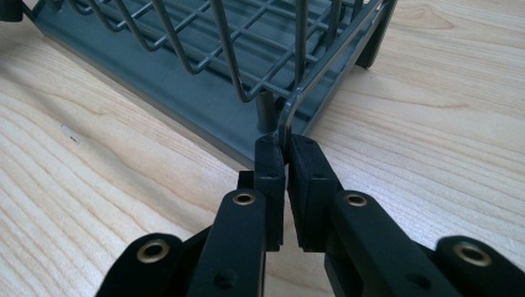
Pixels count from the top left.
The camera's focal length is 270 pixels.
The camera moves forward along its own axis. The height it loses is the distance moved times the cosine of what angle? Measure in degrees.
29 degrees.

